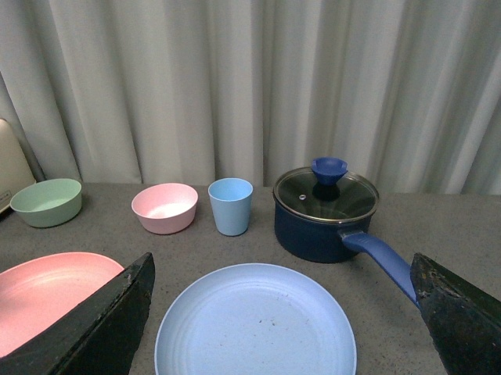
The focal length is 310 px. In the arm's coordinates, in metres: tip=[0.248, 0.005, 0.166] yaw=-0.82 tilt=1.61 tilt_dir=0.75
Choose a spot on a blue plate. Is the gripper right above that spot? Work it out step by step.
Blue plate: pixel (255, 324)
Spot straight below the gripper: below the image
Error right in the image ≈ -0.010 m
Error up in the image ≈ 0.194 m
Image right, in the arm's axes = (cos(yaw), sin(yaw)) = (cos(-0.82), sin(-0.82)) = (0.682, -0.731)
Image up, in the arm's axes = (-sin(yaw), cos(yaw)) = (0.731, 0.682)
Move = error right × image right + error up × image up = -0.010 × (0.682, -0.731) + 0.194 × (0.731, 0.682) = (0.135, 0.140) m
Goal = tip + move = (0.248, 0.005) + (0.135, 0.140) = (0.383, 0.145) m
Distance to move = √(0.135² + 0.140²) = 0.194 m
Lined up (within 0.02 m)? 0.194 ≥ 0.02, so no
